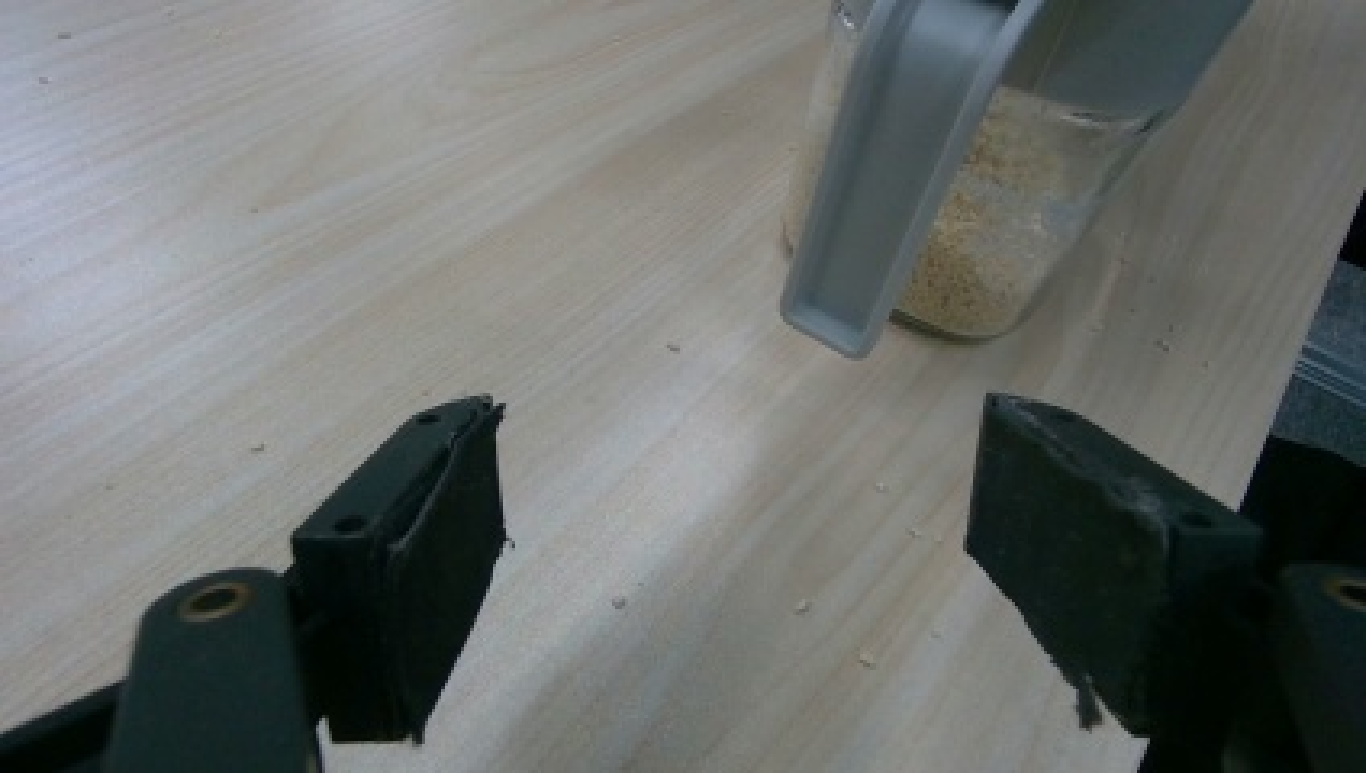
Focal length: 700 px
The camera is 5.4 in above the table.
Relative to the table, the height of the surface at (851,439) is 0.0 in.
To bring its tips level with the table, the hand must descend 1.6 in.
